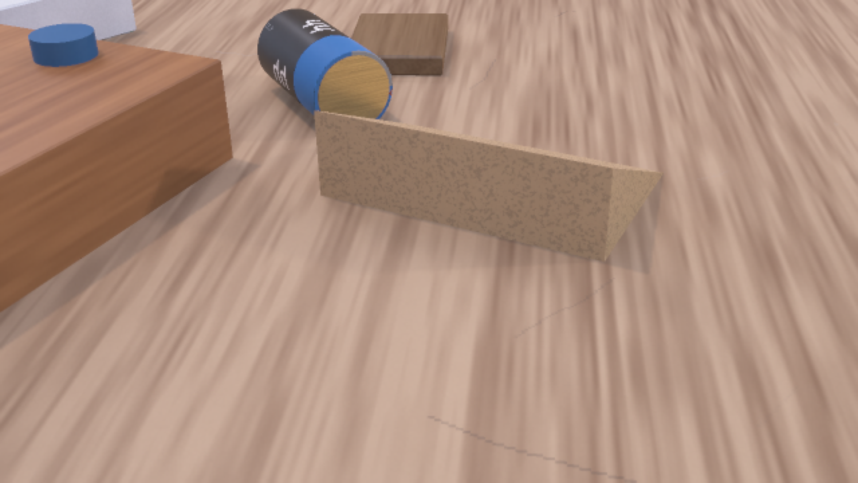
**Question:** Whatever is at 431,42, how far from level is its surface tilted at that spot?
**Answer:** 0°

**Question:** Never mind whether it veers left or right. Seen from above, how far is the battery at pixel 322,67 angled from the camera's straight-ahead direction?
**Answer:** 28°

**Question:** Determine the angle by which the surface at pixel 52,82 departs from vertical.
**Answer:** 90°

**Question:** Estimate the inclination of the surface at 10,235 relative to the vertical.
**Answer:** 0°

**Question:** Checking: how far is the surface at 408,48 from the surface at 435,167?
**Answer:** 11.4 cm

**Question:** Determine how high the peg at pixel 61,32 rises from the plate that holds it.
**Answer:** 0.7 cm

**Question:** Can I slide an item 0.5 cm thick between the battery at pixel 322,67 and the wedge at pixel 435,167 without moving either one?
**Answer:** Yes

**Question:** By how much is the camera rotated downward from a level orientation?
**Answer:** 30°

